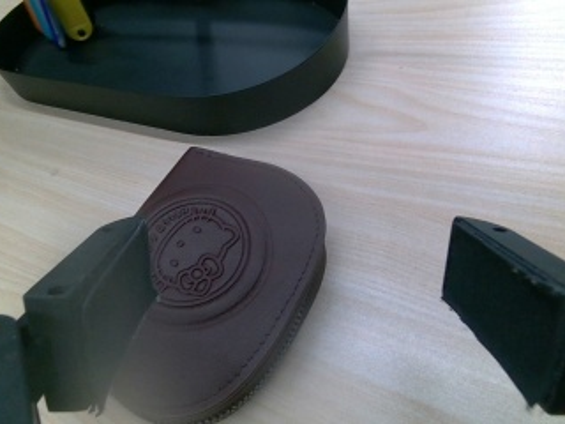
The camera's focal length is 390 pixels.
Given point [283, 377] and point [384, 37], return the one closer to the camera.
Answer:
Point [283, 377].
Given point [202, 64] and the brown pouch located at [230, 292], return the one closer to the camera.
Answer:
The brown pouch located at [230, 292].
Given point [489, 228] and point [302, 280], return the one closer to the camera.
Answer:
Point [489, 228].
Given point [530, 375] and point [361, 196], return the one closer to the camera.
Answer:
Point [530, 375].
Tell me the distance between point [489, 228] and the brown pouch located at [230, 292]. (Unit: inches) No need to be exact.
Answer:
3 inches.
